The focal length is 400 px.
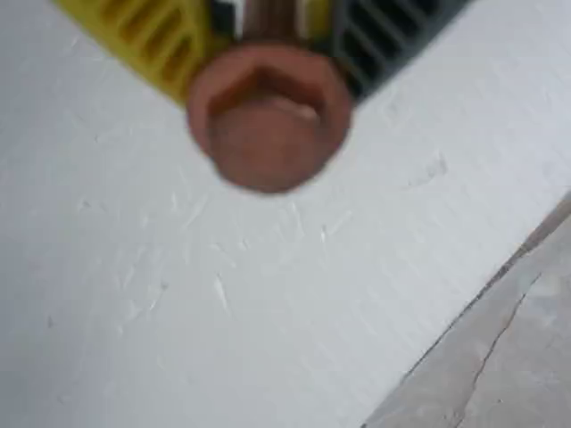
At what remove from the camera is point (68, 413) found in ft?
0.931

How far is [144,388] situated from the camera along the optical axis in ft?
0.928

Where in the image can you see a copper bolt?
(268, 125)

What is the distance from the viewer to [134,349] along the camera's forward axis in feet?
0.937

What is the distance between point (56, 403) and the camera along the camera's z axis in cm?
28.5

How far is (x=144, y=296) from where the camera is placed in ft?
0.945

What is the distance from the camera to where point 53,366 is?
0.287m

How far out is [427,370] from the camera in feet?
0.887

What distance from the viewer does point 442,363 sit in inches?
10.64
